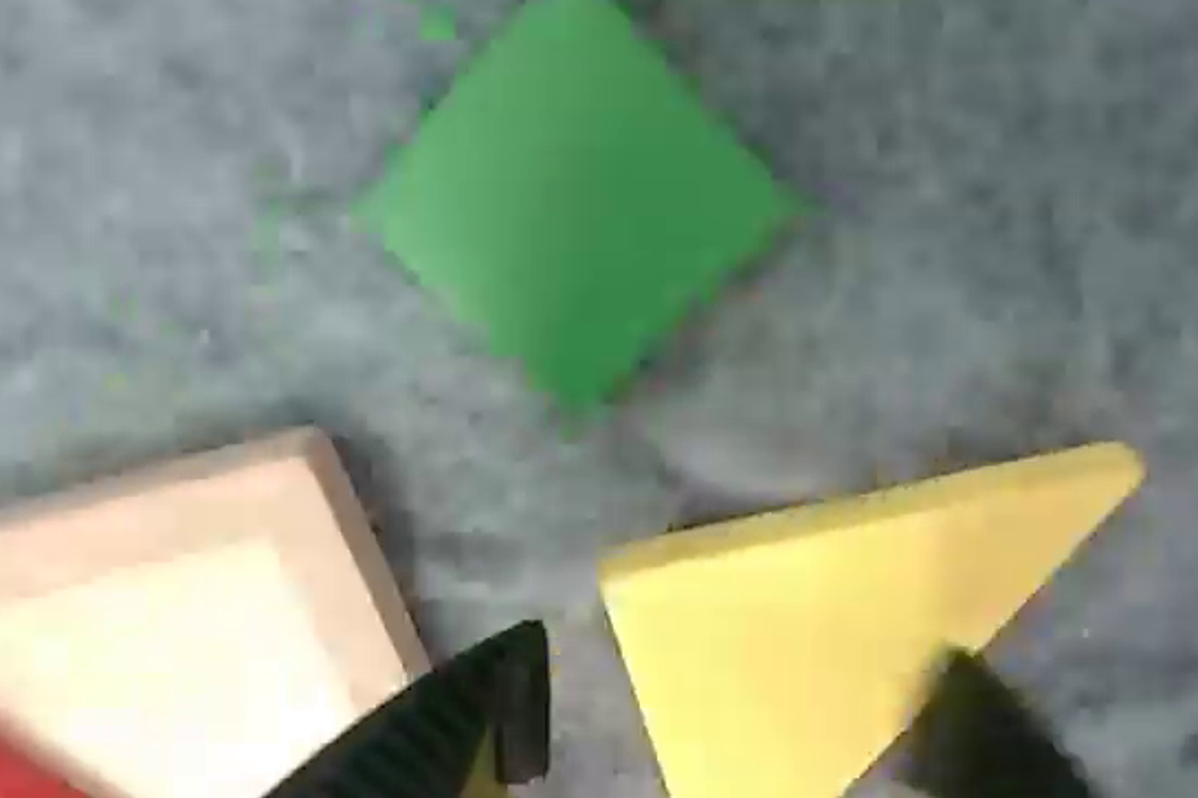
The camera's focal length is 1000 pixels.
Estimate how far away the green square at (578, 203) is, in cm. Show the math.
Real size: about 3.7 cm
Opposite edges: (455, 74), (684, 314)
Size in the image = sqrt((684 - 455)^2 + (314 - 74)^2) = 332 px
Depth = focal length * real size / size in the image = 1000 * 3.7 / 332 = 11.1 cm
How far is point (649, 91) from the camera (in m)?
0.109
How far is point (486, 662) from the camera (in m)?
0.118
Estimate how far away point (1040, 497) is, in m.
0.124
